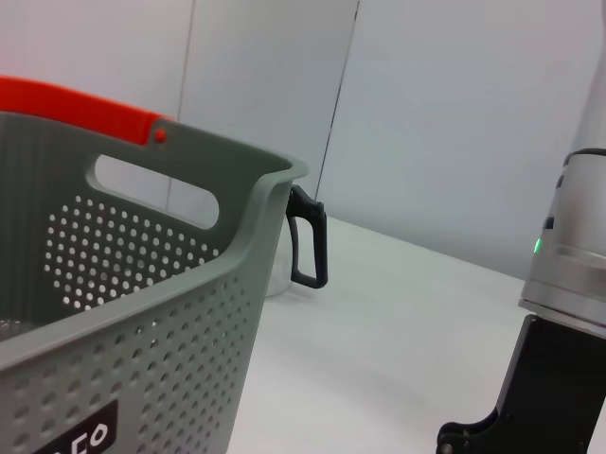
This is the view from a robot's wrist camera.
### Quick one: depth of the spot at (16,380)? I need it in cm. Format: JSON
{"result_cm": 17.3}

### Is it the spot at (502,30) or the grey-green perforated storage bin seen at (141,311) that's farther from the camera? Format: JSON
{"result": "spot at (502,30)"}

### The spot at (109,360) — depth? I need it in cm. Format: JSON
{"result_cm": 21.0}

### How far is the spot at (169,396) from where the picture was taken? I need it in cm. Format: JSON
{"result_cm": 25.9}

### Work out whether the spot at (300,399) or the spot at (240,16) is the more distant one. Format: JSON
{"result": "spot at (240,16)"}

